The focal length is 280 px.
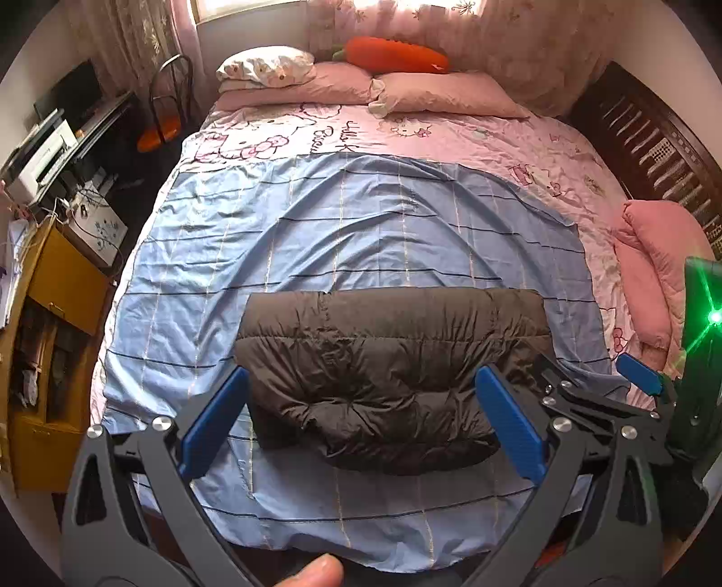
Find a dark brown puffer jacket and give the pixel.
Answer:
[384, 370]

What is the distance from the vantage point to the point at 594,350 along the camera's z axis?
0.529 meters

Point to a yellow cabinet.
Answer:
[49, 342]

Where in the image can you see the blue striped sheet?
(361,235)
